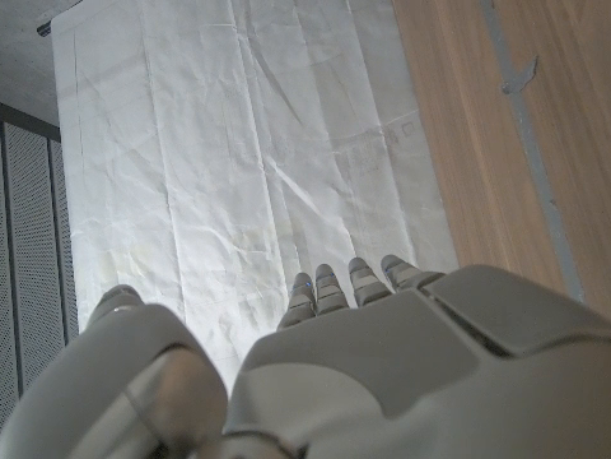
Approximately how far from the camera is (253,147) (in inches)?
24.04

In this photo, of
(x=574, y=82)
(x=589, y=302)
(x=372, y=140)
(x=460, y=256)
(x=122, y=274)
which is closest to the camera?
(x=574, y=82)

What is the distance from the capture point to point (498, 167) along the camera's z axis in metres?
0.338

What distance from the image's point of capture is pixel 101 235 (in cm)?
65.4

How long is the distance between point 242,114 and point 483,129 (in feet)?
1.509

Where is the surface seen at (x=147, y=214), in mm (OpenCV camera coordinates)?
(-375, -32, 638)

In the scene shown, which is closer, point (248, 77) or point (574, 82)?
point (574, 82)

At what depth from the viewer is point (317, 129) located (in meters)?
0.592

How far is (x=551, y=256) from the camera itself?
0.281 metres

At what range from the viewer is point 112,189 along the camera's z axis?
0.665 m

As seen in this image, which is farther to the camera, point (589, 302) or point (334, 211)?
point (334, 211)

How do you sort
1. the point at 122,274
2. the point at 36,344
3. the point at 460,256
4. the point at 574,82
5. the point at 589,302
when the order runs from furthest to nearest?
the point at 36,344, the point at 122,274, the point at 460,256, the point at 589,302, the point at 574,82

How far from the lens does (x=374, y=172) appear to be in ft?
1.844

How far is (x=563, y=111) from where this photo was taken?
9.26 inches

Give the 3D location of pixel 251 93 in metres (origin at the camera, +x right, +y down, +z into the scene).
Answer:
(-0.123, -0.276, 0.628)

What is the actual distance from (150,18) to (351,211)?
687 millimetres

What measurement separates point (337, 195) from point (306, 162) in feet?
0.302

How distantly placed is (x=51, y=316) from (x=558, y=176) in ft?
5.414

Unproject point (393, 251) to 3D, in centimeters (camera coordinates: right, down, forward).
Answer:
(16.1, 3.8, 54.0)

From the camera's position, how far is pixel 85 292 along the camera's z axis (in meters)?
0.641

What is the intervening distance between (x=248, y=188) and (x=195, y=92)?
26.1 centimetres

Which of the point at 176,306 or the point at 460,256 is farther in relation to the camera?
the point at 176,306

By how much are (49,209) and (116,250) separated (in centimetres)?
100.7
